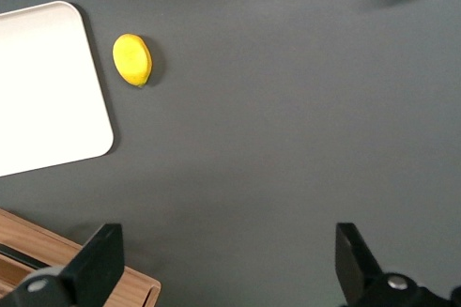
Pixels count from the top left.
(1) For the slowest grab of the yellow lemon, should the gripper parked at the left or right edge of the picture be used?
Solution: Right
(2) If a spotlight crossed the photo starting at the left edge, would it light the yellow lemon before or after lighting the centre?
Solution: Before
